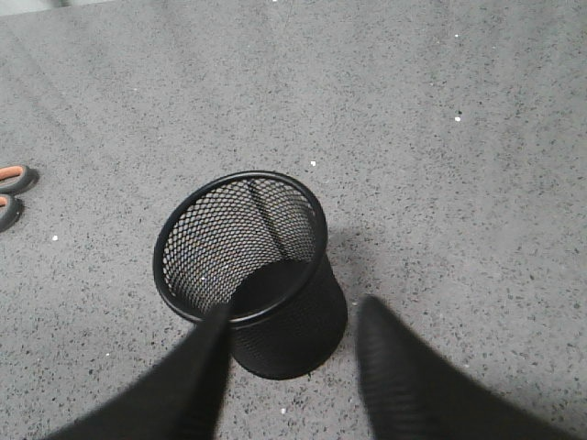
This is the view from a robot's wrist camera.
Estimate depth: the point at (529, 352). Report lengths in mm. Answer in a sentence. As far as I can tell, the point at (529, 352) is 250 mm from the camera.
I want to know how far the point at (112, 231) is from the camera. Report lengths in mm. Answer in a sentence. In camera coordinates, the point at (112, 231) has a depth of 376 mm.
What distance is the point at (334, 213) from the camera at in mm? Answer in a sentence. The camera depth at the point at (334, 213) is 337 mm.
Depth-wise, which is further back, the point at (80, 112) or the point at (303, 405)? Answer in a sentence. Looking at the point at (80, 112) and the point at (303, 405), the one further back is the point at (80, 112).
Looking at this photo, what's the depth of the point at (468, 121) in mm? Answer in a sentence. The range from the camera to the point at (468, 121) is 360 mm.
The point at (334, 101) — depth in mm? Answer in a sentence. Along the camera's viewing axis, the point at (334, 101) is 411 mm out.
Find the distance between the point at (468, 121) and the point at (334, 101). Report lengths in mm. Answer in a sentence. The distance separating the point at (468, 121) and the point at (334, 101) is roughly 118 mm.
